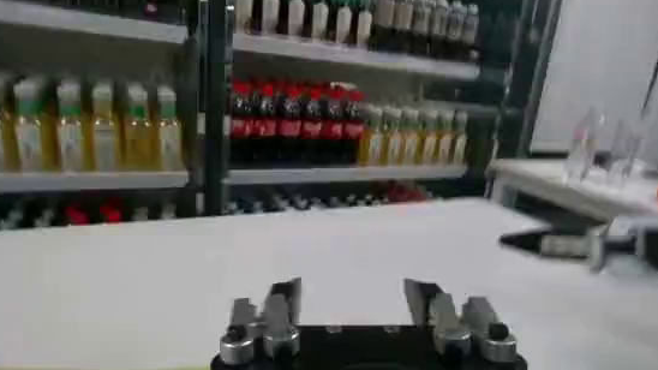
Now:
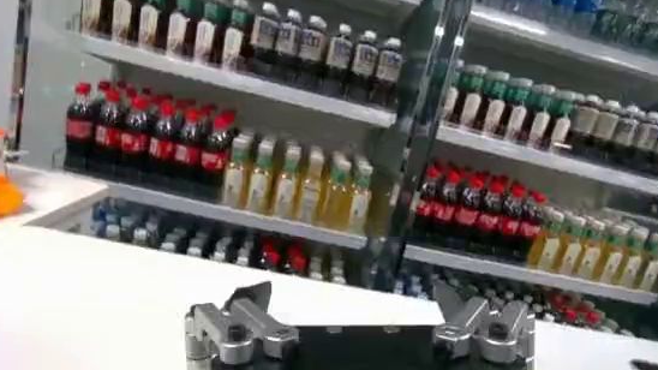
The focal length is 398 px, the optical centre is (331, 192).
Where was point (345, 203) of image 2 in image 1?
[152, 140]
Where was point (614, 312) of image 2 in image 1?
[438, 189]
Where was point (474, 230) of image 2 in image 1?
[301, 140]
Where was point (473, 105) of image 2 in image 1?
[272, 7]
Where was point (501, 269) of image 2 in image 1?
[336, 174]
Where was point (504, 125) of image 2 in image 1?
[309, 26]
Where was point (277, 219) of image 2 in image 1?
[70, 174]
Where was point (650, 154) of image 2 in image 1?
[444, 39]
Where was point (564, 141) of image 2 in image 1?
[370, 36]
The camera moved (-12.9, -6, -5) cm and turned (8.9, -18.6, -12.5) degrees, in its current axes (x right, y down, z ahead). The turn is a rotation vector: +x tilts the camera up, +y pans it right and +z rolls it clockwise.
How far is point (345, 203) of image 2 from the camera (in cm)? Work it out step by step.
Same point in image 1: (152, 140)
Lens distortion: small
With the camera's turn undone = (152, 140) rotated by (-8.9, 18.6, 12.5) degrees = (300, 183)
Shift in x = 300 - 345 = -45 px
Pixels from centre = 300 - 331 = -31 px
Depth = (focal length * move right - pixels from centre * move ahead) / shift = (398 * (-12.9) - (-31) * (-5)) / (-45) = (-5134.2 - 155) / (-45) = -5289.2 / (-45) = 117.5 cm
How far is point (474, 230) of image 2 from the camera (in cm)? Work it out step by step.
Same point in image 1: (301, 140)
Lens distortion: small
With the camera's turn undone = (301, 140) rotated by (-8.9, 18.6, 12.5) degrees = (437, 211)
Shift in x = 437 - 474 = -37 px
Pixels from centre = 437 - 331 = 106 px
Depth = (focal length * move right - pixels from centre * move ahead) / shift = (398 * (-12.9) - 106 * (-5)) / (-37) = (-5134.2 - (-530)) / (-37) = -4604.2 / (-37) = 124.4 cm
